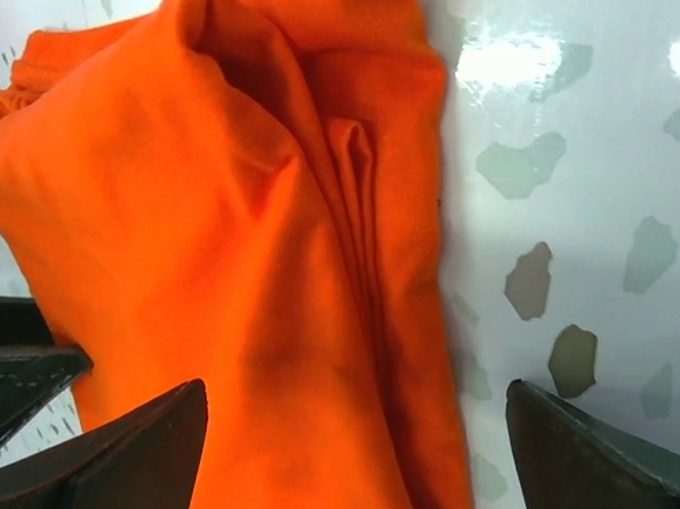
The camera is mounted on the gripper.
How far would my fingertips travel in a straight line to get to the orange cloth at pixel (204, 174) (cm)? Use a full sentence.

The orange cloth is located 7.1 centimetres from the end effector's fingertips.

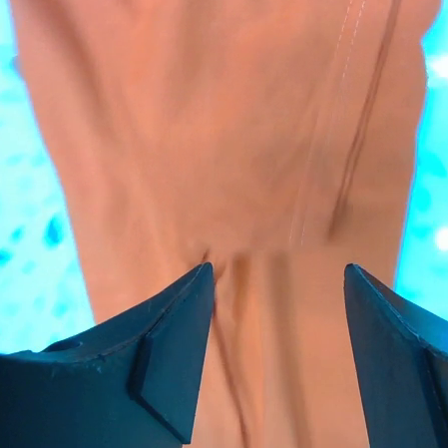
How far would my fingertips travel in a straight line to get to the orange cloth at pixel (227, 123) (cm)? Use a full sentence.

The orange cloth is located 9.1 centimetres from the end effector's fingertips.

